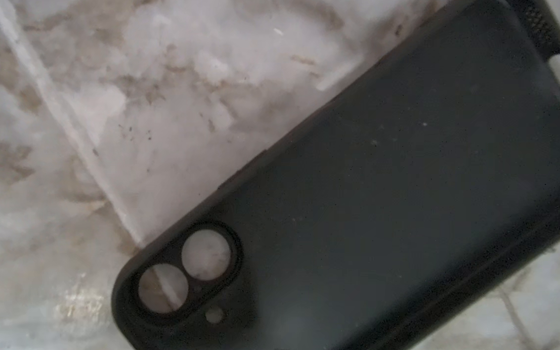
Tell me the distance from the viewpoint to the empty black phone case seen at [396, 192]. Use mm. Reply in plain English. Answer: Approximately 118 mm.
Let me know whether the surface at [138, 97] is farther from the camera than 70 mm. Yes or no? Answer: Yes.
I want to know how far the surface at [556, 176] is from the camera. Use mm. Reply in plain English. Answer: Roughly 131 mm from the viewpoint.
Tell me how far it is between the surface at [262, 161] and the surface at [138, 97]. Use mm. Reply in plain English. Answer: Around 44 mm, point to point.
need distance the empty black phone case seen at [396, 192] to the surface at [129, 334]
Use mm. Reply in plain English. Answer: Around 97 mm.
